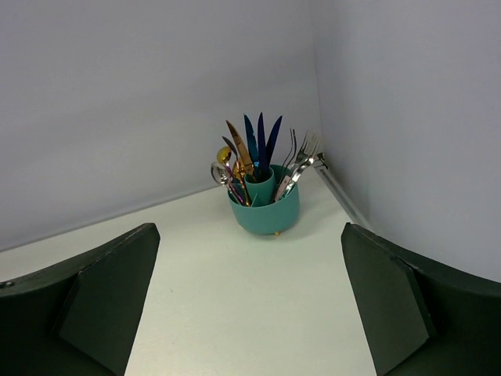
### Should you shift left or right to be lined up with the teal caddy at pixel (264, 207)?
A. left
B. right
B. right

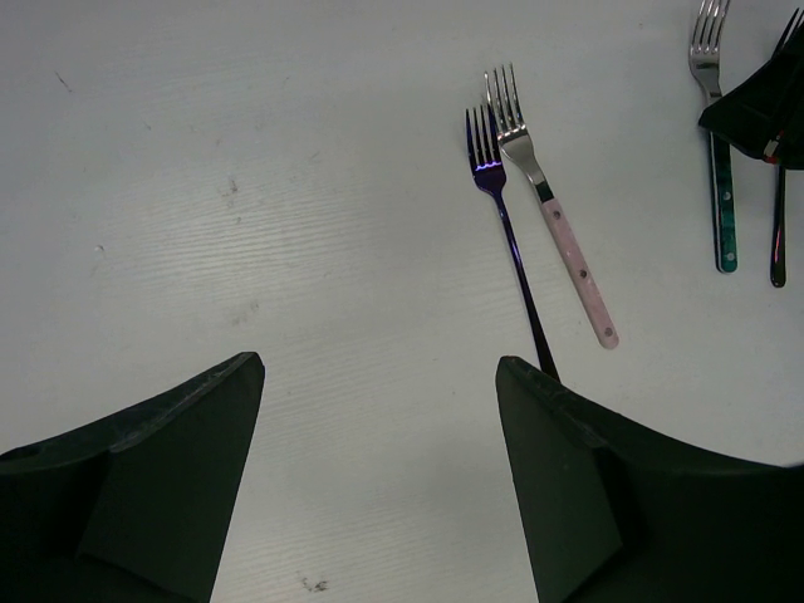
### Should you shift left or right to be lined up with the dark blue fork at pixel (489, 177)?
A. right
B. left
A. right

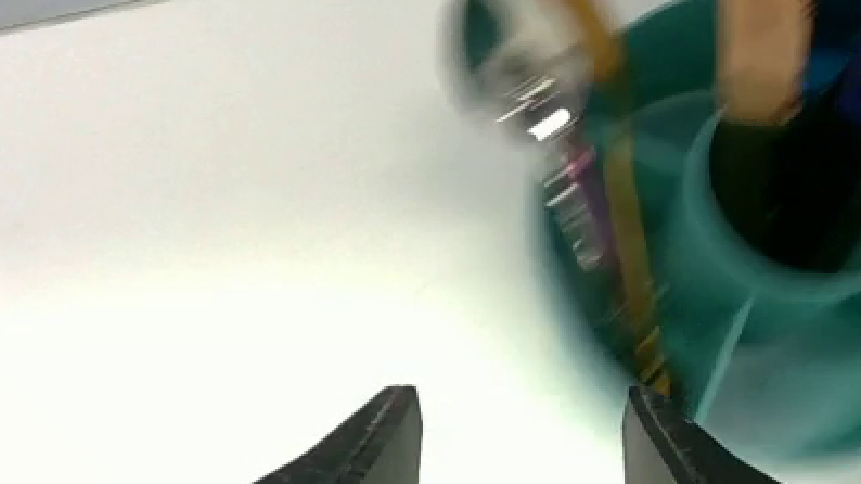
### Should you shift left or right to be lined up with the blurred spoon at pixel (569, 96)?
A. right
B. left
A. right

